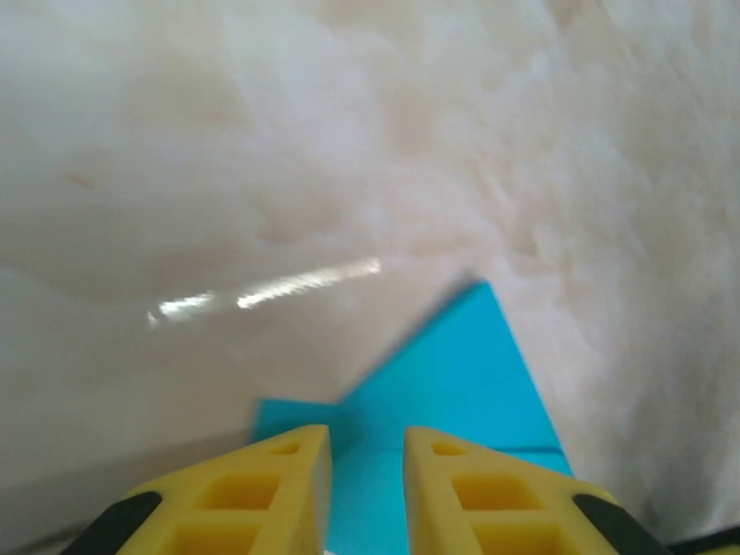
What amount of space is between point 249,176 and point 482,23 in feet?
0.277

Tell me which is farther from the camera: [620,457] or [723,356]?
[723,356]

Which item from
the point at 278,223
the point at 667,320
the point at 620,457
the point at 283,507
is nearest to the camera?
the point at 283,507

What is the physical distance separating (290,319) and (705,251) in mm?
209

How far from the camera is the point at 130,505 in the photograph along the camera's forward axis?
0.200ft

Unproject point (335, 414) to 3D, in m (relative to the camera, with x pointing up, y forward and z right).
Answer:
(-0.029, 0.097, -0.006)

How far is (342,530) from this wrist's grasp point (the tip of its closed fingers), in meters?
0.021

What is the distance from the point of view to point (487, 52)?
0.415 ft

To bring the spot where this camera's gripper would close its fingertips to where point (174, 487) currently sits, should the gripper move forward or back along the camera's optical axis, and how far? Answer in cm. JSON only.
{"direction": "back", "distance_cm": 2.8}

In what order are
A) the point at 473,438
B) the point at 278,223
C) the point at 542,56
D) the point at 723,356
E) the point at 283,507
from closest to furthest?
the point at 283,507
the point at 278,223
the point at 473,438
the point at 542,56
the point at 723,356

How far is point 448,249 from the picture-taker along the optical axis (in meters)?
0.116

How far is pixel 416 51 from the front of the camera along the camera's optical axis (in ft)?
0.367

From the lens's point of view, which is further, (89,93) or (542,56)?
(542,56)

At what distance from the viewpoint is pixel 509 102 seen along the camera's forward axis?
5.17 inches

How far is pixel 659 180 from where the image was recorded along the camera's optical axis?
18.4 cm

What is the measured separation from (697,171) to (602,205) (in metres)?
0.085

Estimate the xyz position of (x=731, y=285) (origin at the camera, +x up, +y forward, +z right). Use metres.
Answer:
(-0.002, 0.224, 0.184)

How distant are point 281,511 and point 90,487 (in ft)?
0.115

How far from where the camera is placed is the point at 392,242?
106 millimetres

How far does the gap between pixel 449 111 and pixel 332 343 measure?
6.7 cm

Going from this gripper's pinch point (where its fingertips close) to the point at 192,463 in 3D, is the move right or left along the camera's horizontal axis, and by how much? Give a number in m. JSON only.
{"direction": "left", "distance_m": 0.031}

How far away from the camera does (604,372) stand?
0.517ft

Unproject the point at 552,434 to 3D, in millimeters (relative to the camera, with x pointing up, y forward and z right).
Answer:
(-47, 139, 58)

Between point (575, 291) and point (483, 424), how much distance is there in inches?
2.25

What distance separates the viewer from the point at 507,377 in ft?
0.420

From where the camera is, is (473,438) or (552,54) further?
(552,54)

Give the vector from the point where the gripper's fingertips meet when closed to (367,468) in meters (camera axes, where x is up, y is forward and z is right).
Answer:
(-0.008, 0.008, 0.000)
